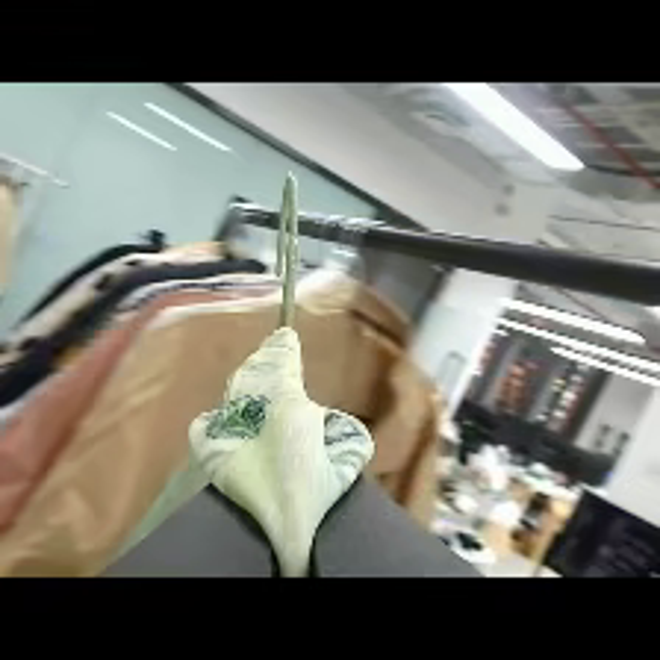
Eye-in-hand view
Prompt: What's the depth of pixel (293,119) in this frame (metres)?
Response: About 4.743 m.

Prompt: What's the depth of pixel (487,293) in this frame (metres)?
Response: About 5.056 m.

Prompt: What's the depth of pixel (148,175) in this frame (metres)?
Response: About 4.215 m.

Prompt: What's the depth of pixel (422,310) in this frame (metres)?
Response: About 5.351 m.

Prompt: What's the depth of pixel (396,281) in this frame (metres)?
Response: About 5.289 m.

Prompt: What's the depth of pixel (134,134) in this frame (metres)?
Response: About 4.137 m.

